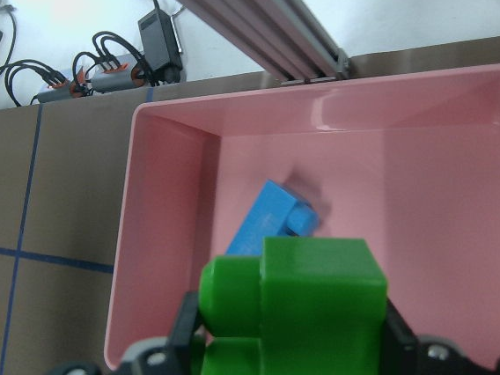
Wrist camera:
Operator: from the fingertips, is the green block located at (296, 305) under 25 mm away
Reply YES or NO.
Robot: NO.
